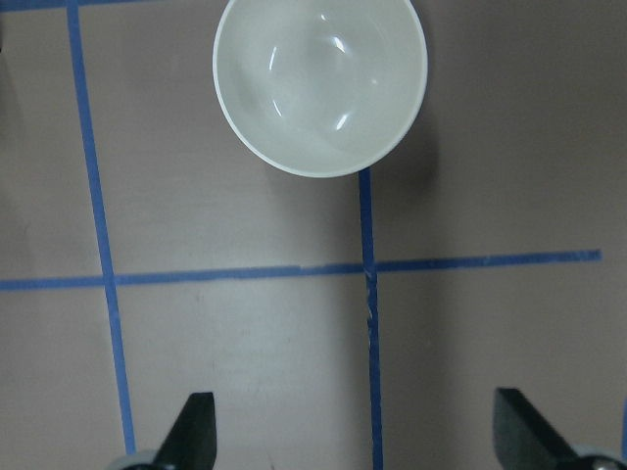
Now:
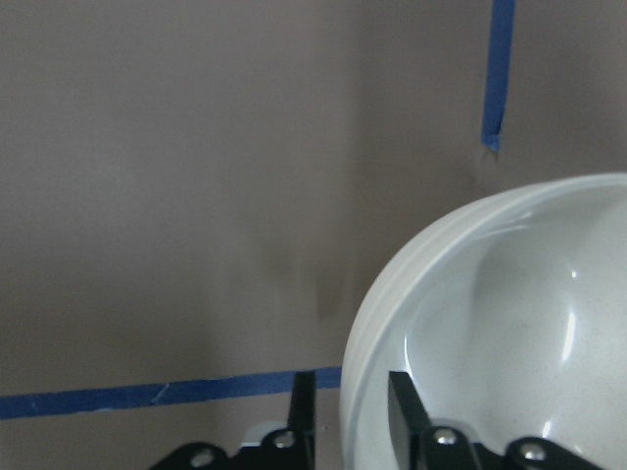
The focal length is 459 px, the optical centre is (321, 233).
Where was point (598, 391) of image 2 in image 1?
out of view
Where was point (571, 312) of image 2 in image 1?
out of view
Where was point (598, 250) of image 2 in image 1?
out of view
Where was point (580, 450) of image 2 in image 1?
out of view
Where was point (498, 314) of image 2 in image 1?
out of view
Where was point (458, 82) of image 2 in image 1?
out of view
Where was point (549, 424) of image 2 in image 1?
out of view
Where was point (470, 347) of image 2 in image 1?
out of view
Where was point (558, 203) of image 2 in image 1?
out of view
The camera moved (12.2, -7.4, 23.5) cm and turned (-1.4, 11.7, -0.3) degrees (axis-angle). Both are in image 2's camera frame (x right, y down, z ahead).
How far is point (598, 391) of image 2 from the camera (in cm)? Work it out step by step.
Same point in image 1: out of view, so can't triangulate
Depth by eye ~ 19.6 cm
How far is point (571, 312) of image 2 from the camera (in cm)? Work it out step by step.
Same point in image 1: out of view, so can't triangulate
Depth by eye ~ 19.9 cm
